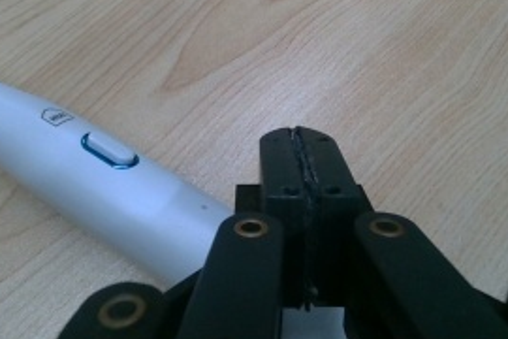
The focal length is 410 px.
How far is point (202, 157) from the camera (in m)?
0.131
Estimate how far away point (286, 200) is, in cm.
7.8
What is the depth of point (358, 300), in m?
0.073
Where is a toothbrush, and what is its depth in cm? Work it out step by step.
Position in the image: (104, 185)
Edges: (6, 168), (48, 100)
Span in the image = √((48 - 6)² + (168 - 100)²) = 80 px
Physical span ≈ 2.3 cm
Depth = focal length × physical span / span in the image = 410 × 2.3 / 80 = 11.8 cm
